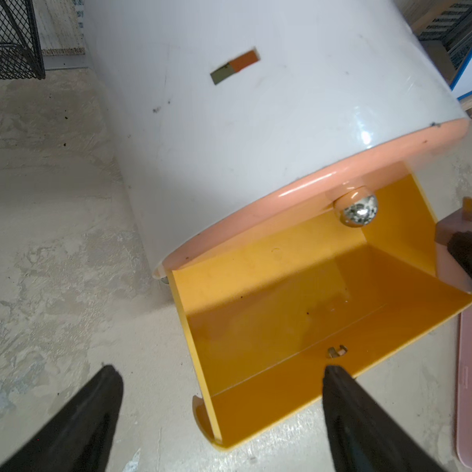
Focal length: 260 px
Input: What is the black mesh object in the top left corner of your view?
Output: Part of a wire mesh basket or holder
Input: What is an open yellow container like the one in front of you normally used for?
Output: It is normally used for holding or storing small items.
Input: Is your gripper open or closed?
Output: Open
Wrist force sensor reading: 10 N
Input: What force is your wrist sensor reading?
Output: 10 N
Input: How far would my fingertips travel in a straight line to get to the spot at 455,264?
Output: 18.7 centimetres.
